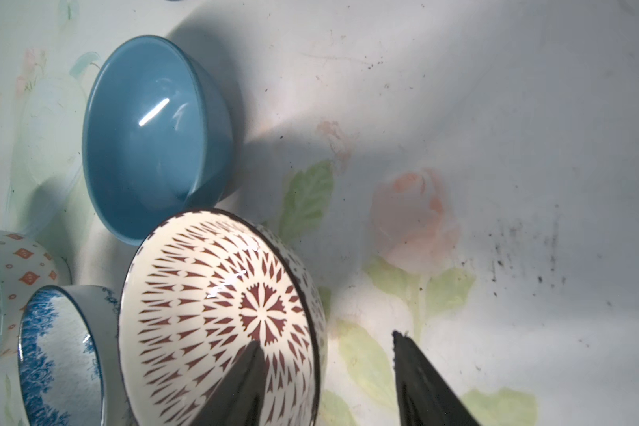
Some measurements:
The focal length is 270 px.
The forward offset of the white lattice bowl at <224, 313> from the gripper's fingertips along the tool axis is 5.4 cm.
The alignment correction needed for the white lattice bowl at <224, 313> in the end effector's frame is 6.1 cm left and 4.7 cm down.
